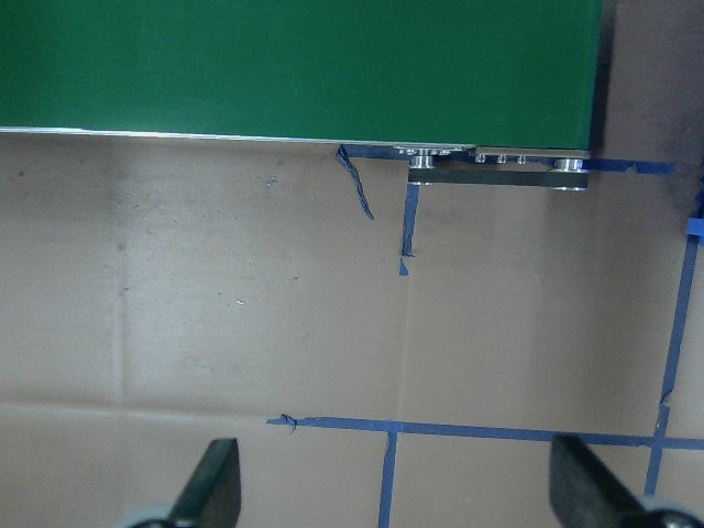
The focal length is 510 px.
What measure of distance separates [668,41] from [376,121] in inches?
10.00

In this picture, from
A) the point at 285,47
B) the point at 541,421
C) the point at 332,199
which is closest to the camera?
the point at 285,47

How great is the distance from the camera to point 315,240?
43.6 cm

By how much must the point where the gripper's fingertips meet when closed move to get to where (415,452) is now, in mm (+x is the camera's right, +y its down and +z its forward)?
(44, 114, 305)

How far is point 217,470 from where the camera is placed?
0.413 feet

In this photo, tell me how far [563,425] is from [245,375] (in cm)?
28.8

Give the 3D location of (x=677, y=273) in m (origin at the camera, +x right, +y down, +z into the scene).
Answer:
(0.275, 0.008, 0.435)

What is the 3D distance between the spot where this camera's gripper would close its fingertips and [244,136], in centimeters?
25.7

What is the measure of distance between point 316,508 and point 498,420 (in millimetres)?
188

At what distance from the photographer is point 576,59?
1.121 feet

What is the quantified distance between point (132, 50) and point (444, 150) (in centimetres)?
22.4

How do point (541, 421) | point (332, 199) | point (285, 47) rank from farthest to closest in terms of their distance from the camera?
point (541, 421) > point (332, 199) > point (285, 47)

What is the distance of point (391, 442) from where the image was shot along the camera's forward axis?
464 mm

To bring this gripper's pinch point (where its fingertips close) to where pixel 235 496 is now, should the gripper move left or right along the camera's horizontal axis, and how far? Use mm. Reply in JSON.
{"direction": "left", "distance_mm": 45}

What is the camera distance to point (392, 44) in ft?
1.125

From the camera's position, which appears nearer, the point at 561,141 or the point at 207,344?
the point at 561,141

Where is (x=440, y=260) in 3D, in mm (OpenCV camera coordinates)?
(74, -3, 437)

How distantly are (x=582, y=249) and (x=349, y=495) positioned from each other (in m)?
0.304

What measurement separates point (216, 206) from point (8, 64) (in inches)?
6.76

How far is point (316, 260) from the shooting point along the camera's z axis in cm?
43.9

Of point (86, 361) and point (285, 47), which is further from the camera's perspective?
point (86, 361)

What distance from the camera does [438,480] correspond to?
47.0 centimetres

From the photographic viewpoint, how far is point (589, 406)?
0.456 metres

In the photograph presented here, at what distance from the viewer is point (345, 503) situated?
475 millimetres

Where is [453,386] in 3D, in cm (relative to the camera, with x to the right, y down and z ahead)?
(8.8, 10.9, 45.5)

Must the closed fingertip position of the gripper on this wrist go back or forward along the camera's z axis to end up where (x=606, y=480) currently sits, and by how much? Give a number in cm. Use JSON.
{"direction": "back", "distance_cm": 4.2}
